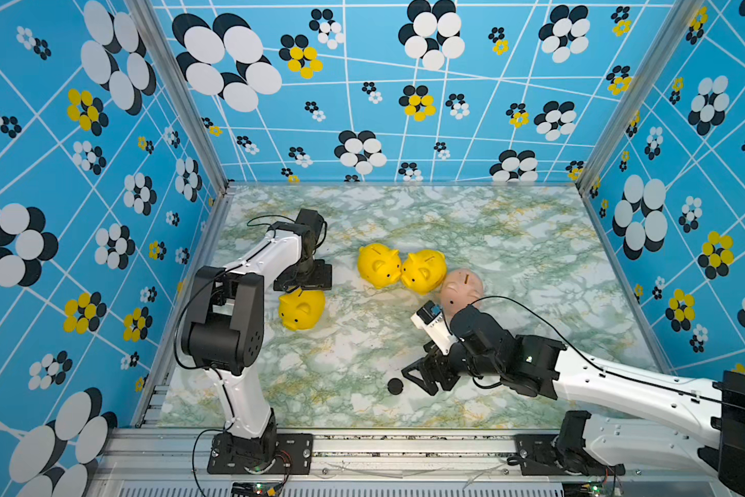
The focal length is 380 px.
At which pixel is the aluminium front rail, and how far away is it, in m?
(623, 495), 0.697 m
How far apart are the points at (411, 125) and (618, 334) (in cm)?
75.8
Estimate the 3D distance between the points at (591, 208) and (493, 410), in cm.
75.1
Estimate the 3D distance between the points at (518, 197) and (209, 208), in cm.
98.5
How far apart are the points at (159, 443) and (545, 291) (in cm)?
95.4
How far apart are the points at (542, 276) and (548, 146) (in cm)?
40.4
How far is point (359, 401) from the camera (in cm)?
82.3
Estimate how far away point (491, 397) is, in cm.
82.1
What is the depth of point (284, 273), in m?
0.870
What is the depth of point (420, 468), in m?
0.741
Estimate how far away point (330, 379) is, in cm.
85.0
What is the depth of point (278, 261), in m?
0.623
